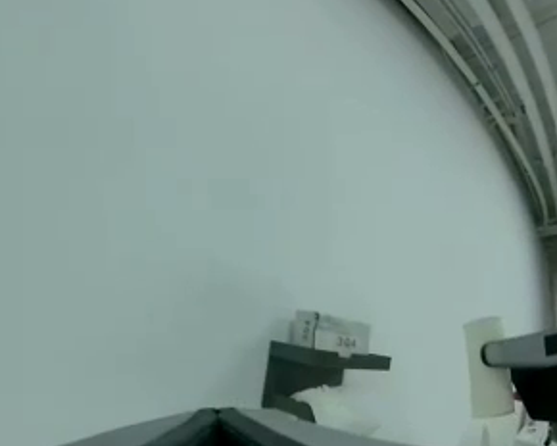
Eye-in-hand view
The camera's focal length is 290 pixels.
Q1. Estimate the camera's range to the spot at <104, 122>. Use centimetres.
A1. 30.9 cm

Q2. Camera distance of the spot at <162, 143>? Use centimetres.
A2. 35.1 cm

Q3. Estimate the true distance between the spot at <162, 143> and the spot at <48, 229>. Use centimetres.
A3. 17.8 cm

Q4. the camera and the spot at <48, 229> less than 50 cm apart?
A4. yes

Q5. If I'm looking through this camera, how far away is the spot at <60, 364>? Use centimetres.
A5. 21.9 cm

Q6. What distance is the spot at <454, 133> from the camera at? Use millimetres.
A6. 1148 mm

